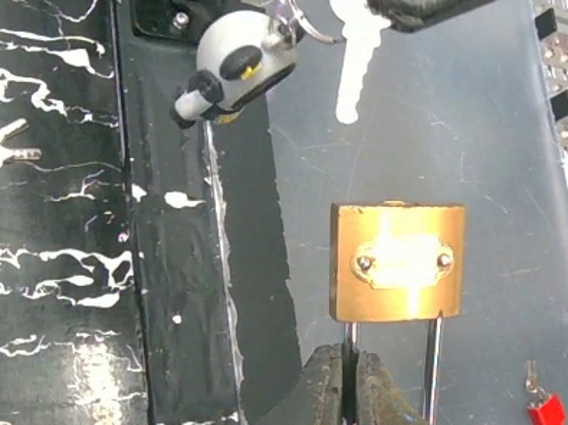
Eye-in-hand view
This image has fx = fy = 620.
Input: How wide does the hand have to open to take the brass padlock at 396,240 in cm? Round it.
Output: 3
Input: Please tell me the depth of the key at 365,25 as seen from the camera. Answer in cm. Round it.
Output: 13
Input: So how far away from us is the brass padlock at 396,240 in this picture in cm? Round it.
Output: 13
